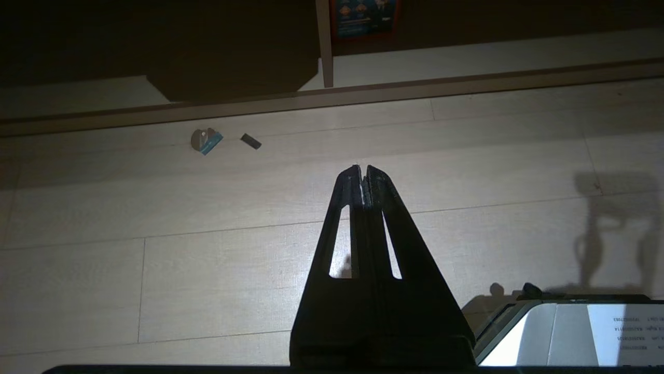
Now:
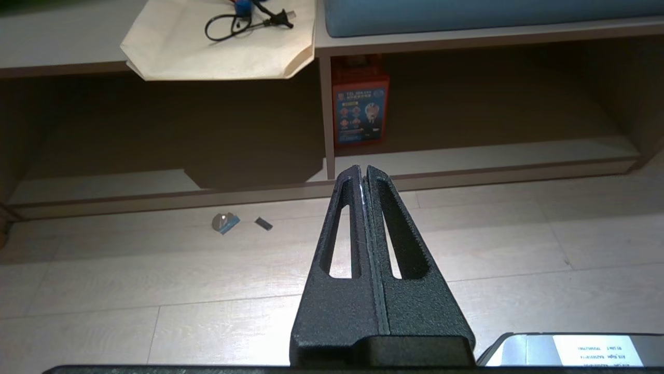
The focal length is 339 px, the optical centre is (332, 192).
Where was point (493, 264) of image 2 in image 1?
[513, 189]
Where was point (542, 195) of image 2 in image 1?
[582, 103]
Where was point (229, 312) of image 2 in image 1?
[220, 244]
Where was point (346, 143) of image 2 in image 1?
[347, 37]
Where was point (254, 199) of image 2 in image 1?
[237, 112]
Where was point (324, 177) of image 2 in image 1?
[320, 85]
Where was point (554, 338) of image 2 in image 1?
[588, 308]
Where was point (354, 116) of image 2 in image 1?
[357, 1]
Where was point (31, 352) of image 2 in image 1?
[20, 285]
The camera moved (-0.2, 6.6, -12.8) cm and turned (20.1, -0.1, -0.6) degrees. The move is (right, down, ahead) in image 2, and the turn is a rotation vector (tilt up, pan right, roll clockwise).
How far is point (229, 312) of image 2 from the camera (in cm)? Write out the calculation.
In image 1: (220, 244)
Lens distortion: small
With the camera's turn undone = (220, 244) rotated by (-20.1, 0.1, 0.6) degrees = (205, 377)
Parallax in y = 377 − 312 = 65 px
Pixels from centre = 377 − 192 = 185 px
Depth = (focal length × move down − pixels from centre × move ahead) ÷ parallax = (339 × 6.6 − 185 × (-12.8)) ÷ 65 = (2237.4 − (-2368)) ÷ 65 = 4605.4 ÷ 65 = 70.9 cm
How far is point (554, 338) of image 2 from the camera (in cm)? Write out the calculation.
In image 1: (588, 308)
Lens distortion: small
With the camera's turn undone = (588, 308) rotated by (-20.1, 0.1, 0.6) degrees = (643, 470)
Parallax in y = 470 − 338 = 132 px
Pixels from centre = 470 − 192 = 278 px
Depth = (focal length × move down − pixels from centre × move ahead) ÷ parallax = (339 × 6.6 − 278 × (-12.8)) ÷ 132 = (2237.4 − (-3558.4)) ÷ 132 = 5795.8 ÷ 132 = 43.9 cm
